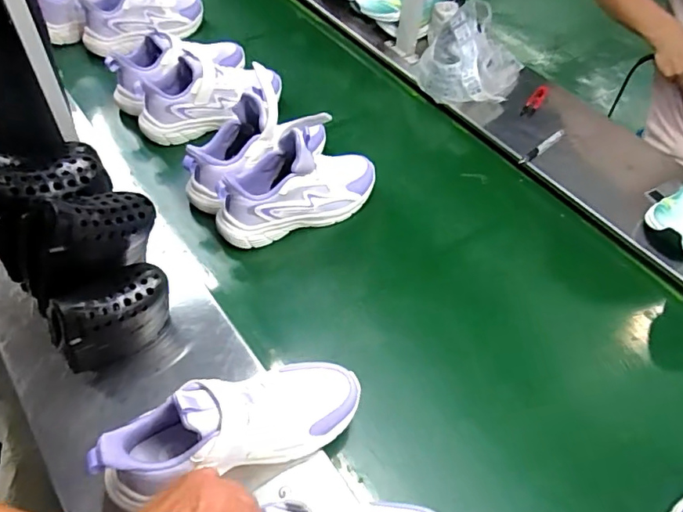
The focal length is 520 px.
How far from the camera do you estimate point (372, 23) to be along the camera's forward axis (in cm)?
110.7

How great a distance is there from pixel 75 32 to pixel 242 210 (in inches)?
24.38

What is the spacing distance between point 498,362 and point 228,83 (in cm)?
61.9

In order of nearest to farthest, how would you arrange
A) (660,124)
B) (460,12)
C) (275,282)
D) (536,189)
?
(275,282), (536,189), (460,12), (660,124)

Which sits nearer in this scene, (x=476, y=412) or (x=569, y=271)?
(x=476, y=412)

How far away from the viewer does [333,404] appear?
539 millimetres

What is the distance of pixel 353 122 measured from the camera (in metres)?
0.922

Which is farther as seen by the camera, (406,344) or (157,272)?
(406,344)

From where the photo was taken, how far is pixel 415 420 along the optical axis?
613 millimetres

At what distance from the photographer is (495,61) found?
3.157 feet

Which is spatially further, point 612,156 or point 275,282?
point 612,156

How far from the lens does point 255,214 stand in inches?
28.10

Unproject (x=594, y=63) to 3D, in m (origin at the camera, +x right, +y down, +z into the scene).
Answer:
(1.195, -0.913, 2.416)

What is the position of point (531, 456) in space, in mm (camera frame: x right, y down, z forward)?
(221, 233, 597)

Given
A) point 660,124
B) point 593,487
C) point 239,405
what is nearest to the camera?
point 239,405

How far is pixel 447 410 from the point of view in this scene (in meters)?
0.619

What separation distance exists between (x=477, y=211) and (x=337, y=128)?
293 mm

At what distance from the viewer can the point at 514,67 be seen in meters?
1.002

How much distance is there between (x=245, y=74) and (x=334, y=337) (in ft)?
1.703

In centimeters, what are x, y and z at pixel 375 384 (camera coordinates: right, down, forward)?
(4.2, 15.7, 62.8)

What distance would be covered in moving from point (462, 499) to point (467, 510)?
0.013 m

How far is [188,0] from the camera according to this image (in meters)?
1.077

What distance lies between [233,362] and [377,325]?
191mm
